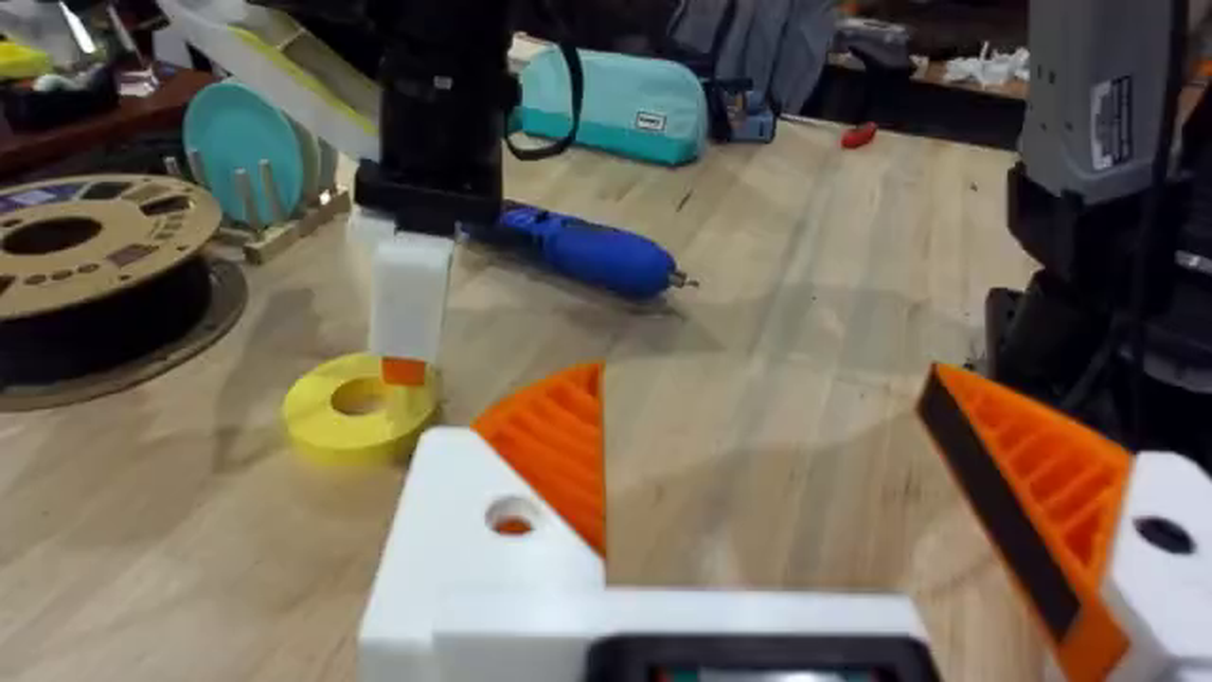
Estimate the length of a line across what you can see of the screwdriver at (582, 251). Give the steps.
True span ≈ 4.4 cm
Edge pixels: (573, 277), (592, 223)
Span in pixels = √((592 − 573)² + (277 − 223)²) = 57 px
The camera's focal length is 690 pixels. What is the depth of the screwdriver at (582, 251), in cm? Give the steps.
Distance from the camera = focal length × true span ÷ span in pixels = 690 × 4.4 ÷ 57 = 53.3 cm
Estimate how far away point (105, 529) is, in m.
0.340
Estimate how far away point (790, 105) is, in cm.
184.0
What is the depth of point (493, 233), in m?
0.570
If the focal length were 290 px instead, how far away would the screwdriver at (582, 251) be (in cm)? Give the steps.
Distance from the camera = focal length × true span ÷ span in pixels = 290 × 4.4 ÷ 57 = 22.4 cm
